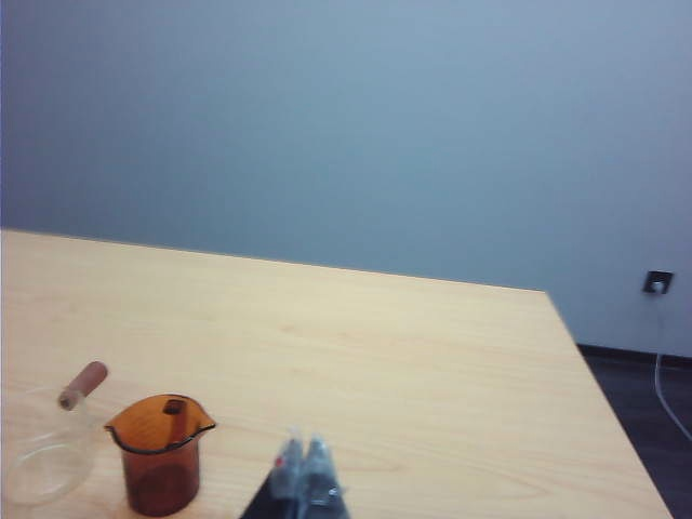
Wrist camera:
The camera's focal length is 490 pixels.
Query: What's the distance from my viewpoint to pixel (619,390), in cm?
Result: roughly 192.0 centimeters
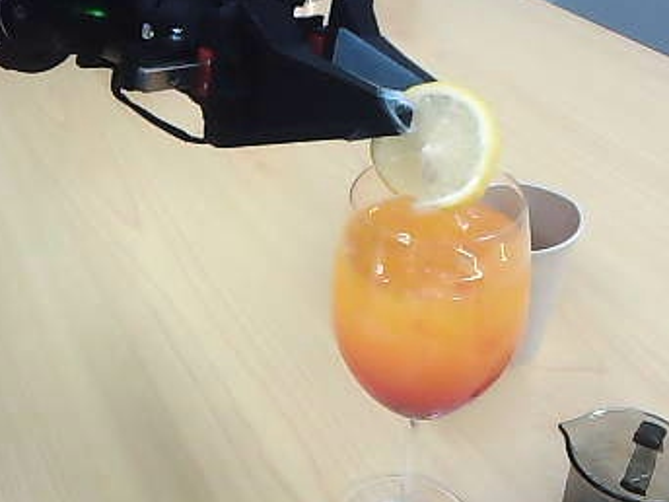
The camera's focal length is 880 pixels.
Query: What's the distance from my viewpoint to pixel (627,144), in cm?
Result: roughly 78.7 centimeters
